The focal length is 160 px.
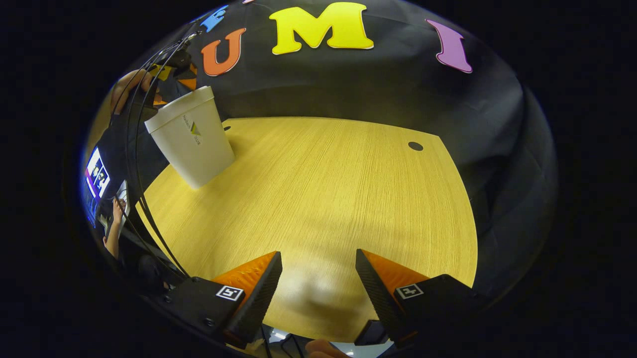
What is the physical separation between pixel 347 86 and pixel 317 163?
33.3 centimetres

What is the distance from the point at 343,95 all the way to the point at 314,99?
4.36 inches

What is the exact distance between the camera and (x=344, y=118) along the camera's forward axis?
573 mm

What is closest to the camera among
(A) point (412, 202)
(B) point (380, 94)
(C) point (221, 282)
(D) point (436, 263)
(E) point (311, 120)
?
(C) point (221, 282)

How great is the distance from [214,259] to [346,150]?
1.474ft

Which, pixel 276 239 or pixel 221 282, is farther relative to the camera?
pixel 276 239

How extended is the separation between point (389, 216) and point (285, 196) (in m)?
0.22

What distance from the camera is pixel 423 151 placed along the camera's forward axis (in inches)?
16.62

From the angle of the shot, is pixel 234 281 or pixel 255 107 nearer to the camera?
pixel 234 281

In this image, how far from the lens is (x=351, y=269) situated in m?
0.22

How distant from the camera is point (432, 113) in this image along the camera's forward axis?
40.6 centimetres

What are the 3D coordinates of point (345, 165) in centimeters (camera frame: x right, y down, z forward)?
(6.5, -5.2, 39.3)

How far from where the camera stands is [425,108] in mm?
405

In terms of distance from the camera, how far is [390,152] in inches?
16.66

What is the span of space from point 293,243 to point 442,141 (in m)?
0.67

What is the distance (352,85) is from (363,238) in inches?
20.30

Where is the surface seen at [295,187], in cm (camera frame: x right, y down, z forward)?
(-5.4, 0.8, 35.5)

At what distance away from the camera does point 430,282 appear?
0.207ft

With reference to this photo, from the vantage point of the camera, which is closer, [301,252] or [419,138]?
[301,252]

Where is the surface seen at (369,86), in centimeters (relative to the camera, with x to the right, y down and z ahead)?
(16.4, -36.7, 41.4)

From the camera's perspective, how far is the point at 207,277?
0.20 meters

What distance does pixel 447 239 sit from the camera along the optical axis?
22.5cm

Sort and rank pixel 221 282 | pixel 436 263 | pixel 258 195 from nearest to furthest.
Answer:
pixel 221 282 < pixel 436 263 < pixel 258 195
